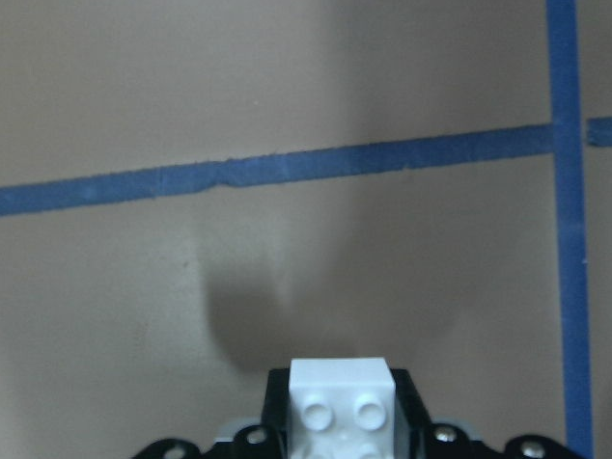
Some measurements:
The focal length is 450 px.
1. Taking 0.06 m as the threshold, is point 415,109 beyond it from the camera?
yes
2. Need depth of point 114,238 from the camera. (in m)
0.164
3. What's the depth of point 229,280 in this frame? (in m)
0.165
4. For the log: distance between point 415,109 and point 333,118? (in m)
0.029
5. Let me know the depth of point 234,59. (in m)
0.156
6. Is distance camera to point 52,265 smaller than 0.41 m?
yes
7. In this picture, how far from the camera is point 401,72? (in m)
0.155
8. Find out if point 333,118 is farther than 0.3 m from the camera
no
